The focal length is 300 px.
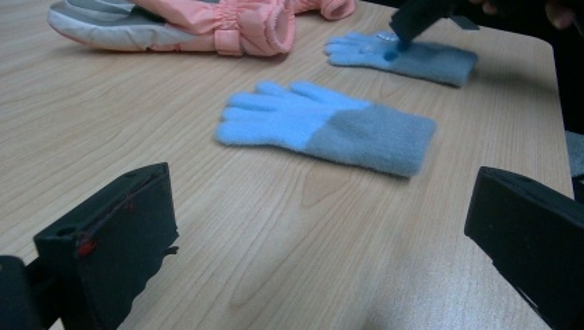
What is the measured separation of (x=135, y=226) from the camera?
0.072 metres

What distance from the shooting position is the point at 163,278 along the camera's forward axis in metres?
0.124

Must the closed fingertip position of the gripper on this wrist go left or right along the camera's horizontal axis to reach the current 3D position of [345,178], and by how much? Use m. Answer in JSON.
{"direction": "right", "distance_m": 0.021}

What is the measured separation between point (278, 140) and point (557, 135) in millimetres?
199

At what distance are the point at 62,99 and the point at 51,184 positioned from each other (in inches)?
3.60

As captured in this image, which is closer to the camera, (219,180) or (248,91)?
(219,180)

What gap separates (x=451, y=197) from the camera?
0.165 metres

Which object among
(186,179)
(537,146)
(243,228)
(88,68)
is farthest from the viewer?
(88,68)

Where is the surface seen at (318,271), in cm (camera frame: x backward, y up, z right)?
(-13.0, -4.6, 1.2)

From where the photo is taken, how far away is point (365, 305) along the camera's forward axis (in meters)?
0.120

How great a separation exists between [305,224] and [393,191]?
55 millimetres

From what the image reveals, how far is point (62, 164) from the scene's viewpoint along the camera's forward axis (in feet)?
0.555

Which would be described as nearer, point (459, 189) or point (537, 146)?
point (459, 189)

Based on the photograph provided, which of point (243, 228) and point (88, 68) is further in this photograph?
point (88, 68)

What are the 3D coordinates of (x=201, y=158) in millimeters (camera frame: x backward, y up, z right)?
(-178, 4, -54)

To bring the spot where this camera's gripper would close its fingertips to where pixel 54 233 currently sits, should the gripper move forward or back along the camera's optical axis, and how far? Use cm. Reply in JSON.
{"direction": "back", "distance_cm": 5.7}

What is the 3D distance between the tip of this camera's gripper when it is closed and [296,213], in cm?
4.2

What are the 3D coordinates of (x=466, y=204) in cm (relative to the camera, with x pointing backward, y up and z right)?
(-16.1, -2.1, 9.4)

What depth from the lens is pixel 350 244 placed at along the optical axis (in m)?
0.140

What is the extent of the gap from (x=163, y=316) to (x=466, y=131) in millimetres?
214

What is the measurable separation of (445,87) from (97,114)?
27.3 cm

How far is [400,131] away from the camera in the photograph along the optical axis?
7.06 inches

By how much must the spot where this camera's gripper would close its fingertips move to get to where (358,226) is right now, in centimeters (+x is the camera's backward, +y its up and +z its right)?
(-3.4, -2.3, 2.3)

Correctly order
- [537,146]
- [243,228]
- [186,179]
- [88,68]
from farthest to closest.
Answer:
[88,68]
[537,146]
[186,179]
[243,228]

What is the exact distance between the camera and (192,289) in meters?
0.121

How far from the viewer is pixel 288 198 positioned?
15.9cm

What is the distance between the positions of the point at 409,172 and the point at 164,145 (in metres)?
0.146
